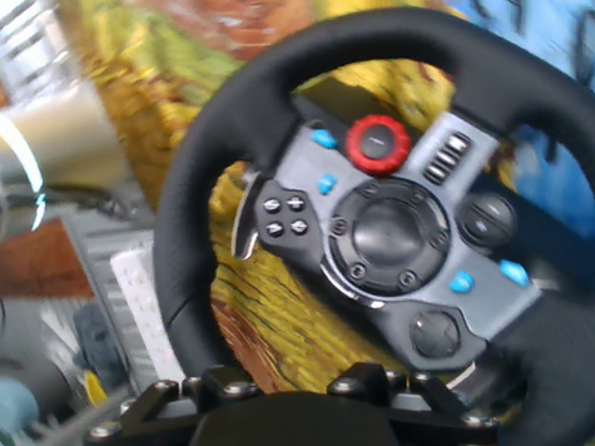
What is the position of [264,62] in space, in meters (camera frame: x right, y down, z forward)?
(-0.020, -0.097, 0.341)

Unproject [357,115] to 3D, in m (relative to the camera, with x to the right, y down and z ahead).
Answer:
(0.043, -0.077, 0.407)

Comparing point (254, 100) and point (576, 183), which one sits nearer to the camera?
point (254, 100)

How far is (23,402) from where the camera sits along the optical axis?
1.135 m

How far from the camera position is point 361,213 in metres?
0.327

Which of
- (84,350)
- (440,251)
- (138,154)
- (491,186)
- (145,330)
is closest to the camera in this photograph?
(440,251)

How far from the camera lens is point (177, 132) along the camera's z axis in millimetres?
610

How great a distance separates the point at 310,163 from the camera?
1.110 ft

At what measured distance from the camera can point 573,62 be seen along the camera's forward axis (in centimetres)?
37.6

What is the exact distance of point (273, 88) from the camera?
1.116 feet

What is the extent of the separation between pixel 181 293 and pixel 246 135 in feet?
0.330

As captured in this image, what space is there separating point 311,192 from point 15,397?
1.043 metres

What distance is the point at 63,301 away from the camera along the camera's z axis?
113.7 cm

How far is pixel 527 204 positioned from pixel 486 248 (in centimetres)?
10.0

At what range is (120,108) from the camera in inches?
23.66

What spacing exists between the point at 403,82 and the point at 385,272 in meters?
0.191

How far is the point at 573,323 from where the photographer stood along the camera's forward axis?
27.9cm

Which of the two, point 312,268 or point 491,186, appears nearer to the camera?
point 312,268

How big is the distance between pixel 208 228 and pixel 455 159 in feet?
0.489

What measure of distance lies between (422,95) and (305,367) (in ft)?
1.211

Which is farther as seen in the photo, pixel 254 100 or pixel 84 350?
pixel 84 350

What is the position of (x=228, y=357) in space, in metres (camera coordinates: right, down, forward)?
(-0.038, 0.074, 0.311)

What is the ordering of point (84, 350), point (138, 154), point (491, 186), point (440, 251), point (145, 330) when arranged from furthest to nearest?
point (84, 350), point (145, 330), point (138, 154), point (491, 186), point (440, 251)
